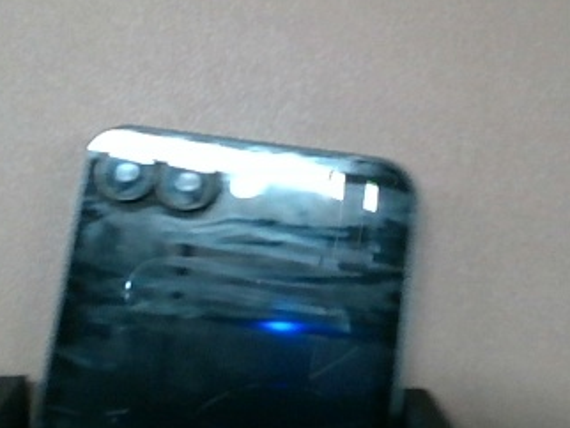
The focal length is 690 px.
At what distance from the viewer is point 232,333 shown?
14.5 centimetres

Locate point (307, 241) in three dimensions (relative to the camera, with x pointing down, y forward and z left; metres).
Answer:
(0.006, 0.148, -0.005)

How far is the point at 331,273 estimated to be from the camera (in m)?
0.147

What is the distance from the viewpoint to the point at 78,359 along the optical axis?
0.479ft

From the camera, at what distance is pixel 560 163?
15.9 centimetres

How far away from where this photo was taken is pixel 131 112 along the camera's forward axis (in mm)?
163

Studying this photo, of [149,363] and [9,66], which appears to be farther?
[9,66]

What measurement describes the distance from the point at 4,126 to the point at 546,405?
0.140 metres

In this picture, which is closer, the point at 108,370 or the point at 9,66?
the point at 108,370

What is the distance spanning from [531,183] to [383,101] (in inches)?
1.52

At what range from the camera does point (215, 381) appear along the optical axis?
144 mm

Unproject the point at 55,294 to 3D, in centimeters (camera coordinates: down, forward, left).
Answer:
(1.9, 15.9, 5.3)

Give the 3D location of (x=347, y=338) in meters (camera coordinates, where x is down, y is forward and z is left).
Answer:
(0.026, 0.145, -0.013)

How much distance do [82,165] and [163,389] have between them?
56 millimetres

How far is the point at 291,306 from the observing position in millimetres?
146

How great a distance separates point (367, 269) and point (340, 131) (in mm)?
34

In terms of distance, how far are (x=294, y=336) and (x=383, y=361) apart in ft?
0.062

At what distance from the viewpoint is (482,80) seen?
6.35 inches

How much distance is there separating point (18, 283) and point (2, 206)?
0.062 feet

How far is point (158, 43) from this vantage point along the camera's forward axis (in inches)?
6.49
